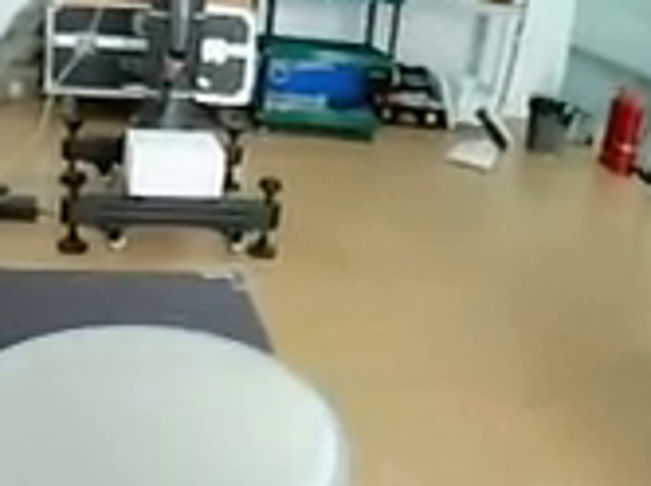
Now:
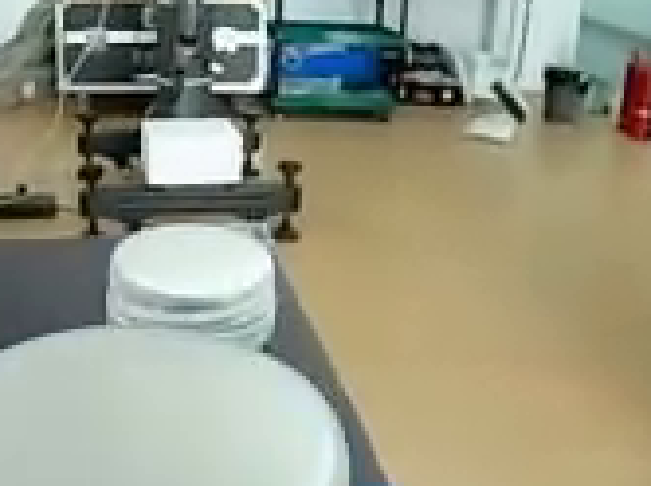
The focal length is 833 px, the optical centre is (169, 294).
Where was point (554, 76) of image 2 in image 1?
[539, 105]
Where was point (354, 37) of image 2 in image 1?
[343, 55]
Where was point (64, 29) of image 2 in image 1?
[55, 31]
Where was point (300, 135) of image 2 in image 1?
[282, 150]
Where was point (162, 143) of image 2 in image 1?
[146, 153]
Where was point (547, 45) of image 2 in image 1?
[534, 74]
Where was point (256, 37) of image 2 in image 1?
[245, 50]
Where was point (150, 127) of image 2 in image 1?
[135, 136]
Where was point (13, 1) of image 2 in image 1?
out of view
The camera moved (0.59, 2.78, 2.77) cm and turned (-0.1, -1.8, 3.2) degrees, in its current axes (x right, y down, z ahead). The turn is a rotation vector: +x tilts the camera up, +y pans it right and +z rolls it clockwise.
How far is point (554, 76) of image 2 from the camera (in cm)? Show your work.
Match in image 1: (539, 105)
Lens distortion: too large to triangulate
Depth ≈ 404.4 cm
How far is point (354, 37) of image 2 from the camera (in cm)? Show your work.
Match in image 1: (343, 55)
Lens distortion: too large to triangulate
Depth ≈ 401.1 cm
